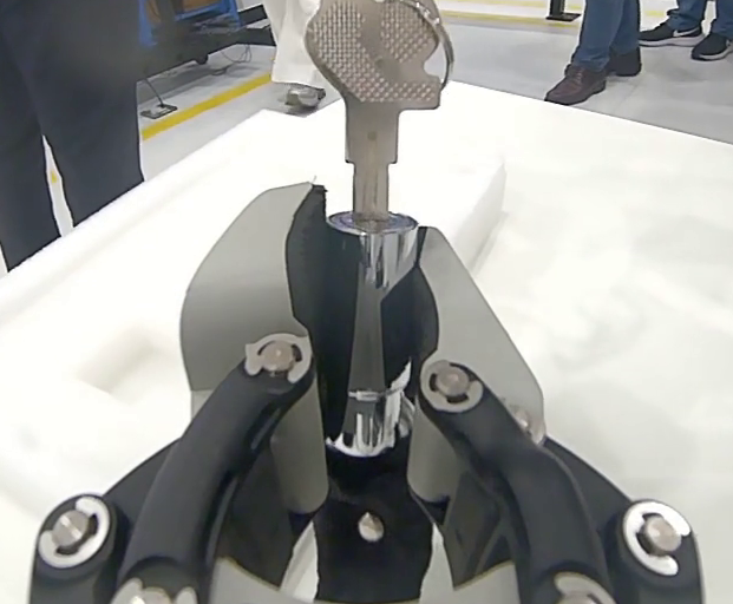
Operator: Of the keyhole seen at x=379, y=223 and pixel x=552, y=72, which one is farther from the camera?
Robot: My answer is pixel x=552, y=72.
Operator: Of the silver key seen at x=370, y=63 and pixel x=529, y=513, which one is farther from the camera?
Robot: My answer is the silver key seen at x=370, y=63.
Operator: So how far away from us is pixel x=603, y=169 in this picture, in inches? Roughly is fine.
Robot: 17 inches.
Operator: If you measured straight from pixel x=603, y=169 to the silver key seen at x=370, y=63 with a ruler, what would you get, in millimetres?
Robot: Best guess: 390 millimetres.
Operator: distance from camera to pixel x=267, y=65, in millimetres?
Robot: About 2549 millimetres.
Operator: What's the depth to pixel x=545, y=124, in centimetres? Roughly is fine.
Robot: Close to 50 centimetres.
